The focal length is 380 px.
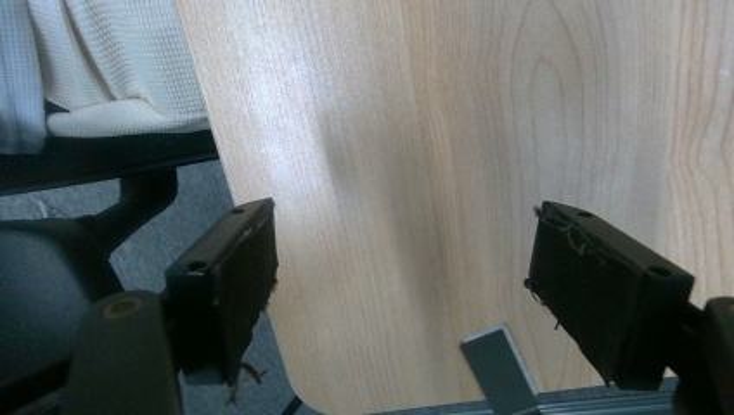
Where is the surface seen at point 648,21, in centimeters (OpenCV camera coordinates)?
(9.7, -6.4, 12.9)

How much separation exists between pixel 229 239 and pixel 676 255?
0.173 m

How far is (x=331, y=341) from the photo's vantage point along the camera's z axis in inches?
6.82

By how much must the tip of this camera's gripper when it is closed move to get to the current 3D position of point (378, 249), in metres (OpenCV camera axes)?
(-0.004, 0.012, 0.046)

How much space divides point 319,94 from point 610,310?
0.372ft

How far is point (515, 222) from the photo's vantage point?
152 millimetres

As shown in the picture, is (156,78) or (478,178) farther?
(156,78)

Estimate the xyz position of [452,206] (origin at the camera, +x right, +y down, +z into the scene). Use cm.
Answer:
(3.5, 0.0, 15.2)

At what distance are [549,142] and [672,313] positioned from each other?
0.292 ft

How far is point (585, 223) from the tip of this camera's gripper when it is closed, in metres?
0.049

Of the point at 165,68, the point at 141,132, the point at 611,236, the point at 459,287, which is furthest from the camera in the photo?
the point at 141,132

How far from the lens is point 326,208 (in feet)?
0.507

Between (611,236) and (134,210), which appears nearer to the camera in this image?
(611,236)

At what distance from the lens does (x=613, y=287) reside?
7.2cm

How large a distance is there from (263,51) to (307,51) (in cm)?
1.6

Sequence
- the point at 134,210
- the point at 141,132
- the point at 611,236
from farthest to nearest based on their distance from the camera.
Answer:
1. the point at 134,210
2. the point at 141,132
3. the point at 611,236

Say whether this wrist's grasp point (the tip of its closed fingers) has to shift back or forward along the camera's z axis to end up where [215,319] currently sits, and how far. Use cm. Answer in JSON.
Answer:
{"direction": "back", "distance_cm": 4.4}

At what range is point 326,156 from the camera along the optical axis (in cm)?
14.8

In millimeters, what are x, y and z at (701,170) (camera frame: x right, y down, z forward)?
(128, -14, 143)

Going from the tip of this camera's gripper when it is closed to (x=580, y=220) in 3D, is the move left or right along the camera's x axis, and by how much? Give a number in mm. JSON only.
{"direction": "right", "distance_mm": 40}

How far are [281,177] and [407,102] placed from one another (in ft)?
0.189

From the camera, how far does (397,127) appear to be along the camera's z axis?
0.471 ft

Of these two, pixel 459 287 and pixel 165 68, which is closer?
pixel 459 287

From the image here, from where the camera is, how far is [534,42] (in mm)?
133

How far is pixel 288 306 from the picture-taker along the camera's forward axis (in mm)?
169

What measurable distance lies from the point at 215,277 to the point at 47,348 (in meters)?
0.155

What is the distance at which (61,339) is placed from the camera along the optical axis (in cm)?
16.2
